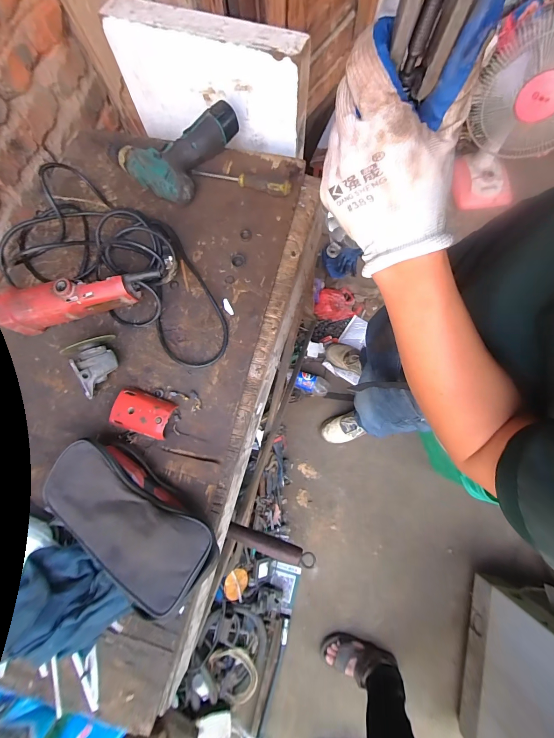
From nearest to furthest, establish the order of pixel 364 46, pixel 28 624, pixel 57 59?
pixel 364 46, pixel 28 624, pixel 57 59

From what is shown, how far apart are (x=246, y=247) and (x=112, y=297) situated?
0.756 feet

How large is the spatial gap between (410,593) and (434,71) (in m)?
1.420

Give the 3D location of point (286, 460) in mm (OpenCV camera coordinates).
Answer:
(36, 363, 1197)

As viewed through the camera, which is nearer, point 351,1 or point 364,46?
point 364,46

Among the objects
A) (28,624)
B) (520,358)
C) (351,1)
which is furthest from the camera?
(351,1)

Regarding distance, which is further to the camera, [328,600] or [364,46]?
[328,600]

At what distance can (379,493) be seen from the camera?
1187 mm

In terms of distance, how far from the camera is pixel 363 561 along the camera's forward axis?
44.20 inches

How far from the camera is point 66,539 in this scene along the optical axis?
0.433m

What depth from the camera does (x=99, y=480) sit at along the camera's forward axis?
390mm

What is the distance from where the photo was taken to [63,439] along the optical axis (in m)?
0.469

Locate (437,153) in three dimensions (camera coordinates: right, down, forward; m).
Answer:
(0.096, -0.130, 0.181)

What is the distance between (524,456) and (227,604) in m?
1.089

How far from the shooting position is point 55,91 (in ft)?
2.028

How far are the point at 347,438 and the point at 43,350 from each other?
39.73 inches

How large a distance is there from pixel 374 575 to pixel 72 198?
1.403 m

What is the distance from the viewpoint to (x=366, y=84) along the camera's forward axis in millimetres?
166

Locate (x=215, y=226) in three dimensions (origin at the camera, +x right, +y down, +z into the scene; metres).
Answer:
(-0.109, -0.252, 0.533)

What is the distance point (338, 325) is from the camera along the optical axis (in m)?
1.322

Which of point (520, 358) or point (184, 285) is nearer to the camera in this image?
point (520, 358)

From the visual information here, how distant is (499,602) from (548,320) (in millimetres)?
1295

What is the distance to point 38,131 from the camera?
2.004 ft
